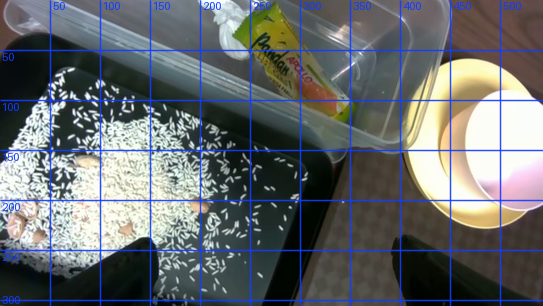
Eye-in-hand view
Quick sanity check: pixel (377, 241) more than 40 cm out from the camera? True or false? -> false
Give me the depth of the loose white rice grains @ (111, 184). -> 24.0 cm
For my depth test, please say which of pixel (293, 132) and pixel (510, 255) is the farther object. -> pixel (510, 255)
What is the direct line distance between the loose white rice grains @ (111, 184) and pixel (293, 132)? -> 16.6 cm
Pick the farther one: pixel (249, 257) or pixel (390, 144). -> pixel (249, 257)
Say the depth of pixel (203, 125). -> 26.1 cm
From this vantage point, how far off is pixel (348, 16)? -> 26.5 cm
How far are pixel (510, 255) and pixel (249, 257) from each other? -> 30.3 cm
